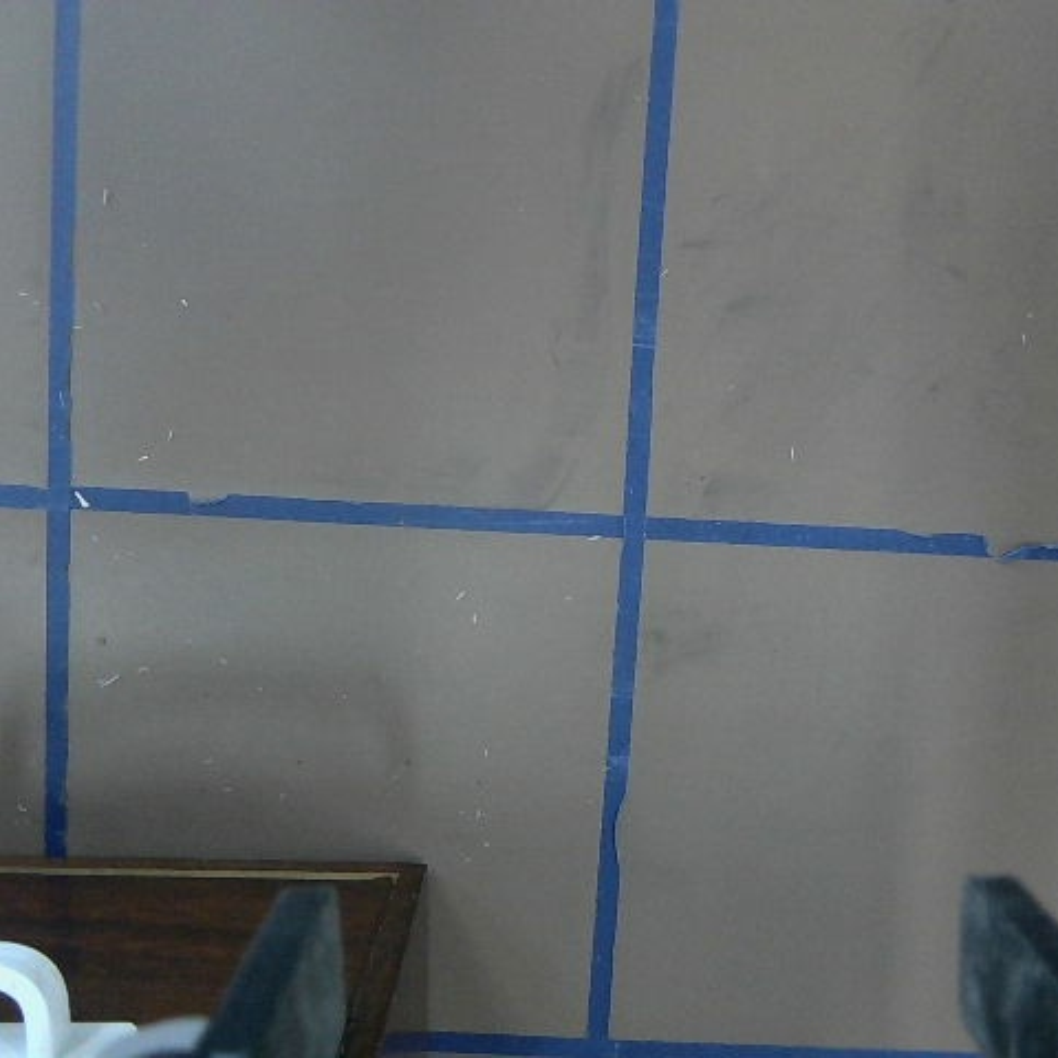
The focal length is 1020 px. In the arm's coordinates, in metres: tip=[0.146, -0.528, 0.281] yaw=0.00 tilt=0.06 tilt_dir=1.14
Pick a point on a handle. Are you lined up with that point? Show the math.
Handle: at (5, 968)
Spot straight below the gripper: (583, 635)
Error right in the image ~ -0.162 m
Error up in the image ~ -0.061 m
Image right, in the arm's axes = (cos(yaw), sin(yaw)) = (cos(0.00), sin(0.00)) = (1.000, 0.000)
Image up, in the arm's axes = (-sin(yaw), cos(yaw)) = (0.000, 1.000)
Move = error right * image right + error up * image up = -0.162 * (1.000, 0.000) + (-0.061) * (0.000, 1.000) = (-0.162, -0.061) m
Goal = tip + move = (0.146, -0.528) + (-0.162, -0.061) = (-0.016, -0.589) m
Length of the move = sqrt((-0.162)**2 + (-0.061)**2) = 0.173 m
Lined up (within 0.02 m)? 0.173 >= 0.02, so no
